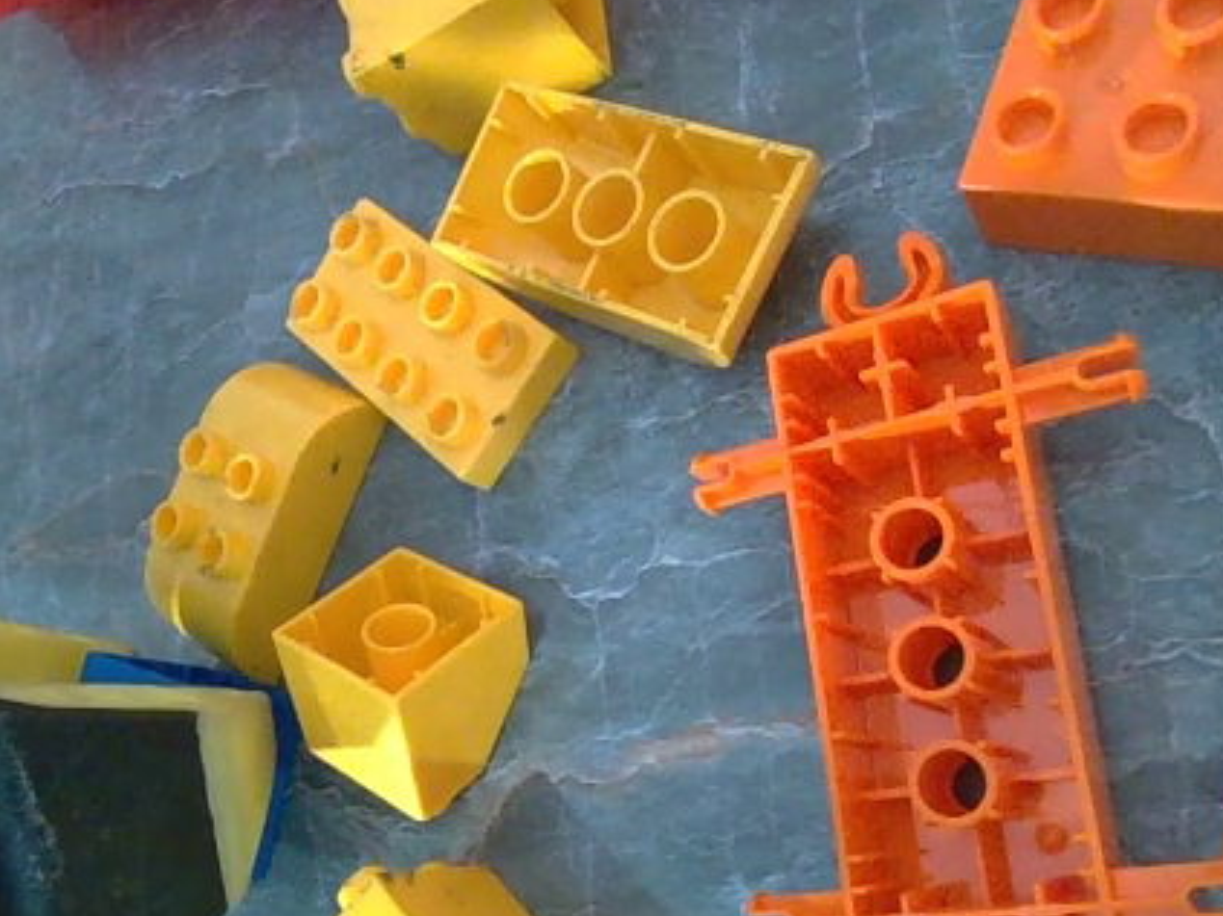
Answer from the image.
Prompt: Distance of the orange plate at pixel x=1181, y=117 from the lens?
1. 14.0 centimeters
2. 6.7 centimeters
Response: 1

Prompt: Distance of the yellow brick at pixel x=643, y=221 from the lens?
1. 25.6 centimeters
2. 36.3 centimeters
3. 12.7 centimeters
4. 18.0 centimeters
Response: 4

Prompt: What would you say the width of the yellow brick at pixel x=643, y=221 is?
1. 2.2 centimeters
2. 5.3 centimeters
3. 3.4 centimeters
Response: 3

